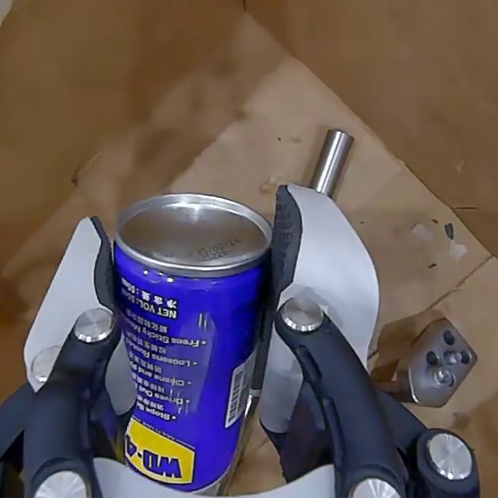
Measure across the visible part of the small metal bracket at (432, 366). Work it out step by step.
Actual size ~ 2.8 cm
Edges: (411, 351), (459, 386)
Size in pixels = sqrt((459 - 411)**2 + (386 - 351)**2) = 59 px
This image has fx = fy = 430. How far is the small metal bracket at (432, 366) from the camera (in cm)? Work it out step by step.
Depth = focal length * actual size / size in pixels = 430 * 2.8 / 59 = 20.4 cm
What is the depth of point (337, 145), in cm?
21.0
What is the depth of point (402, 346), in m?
0.225
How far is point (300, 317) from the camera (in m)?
0.084
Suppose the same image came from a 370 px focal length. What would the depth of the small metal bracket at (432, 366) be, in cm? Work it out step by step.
Depth = focal length * actual size / size in pixels = 370 * 2.8 / 59 = 17.6 cm
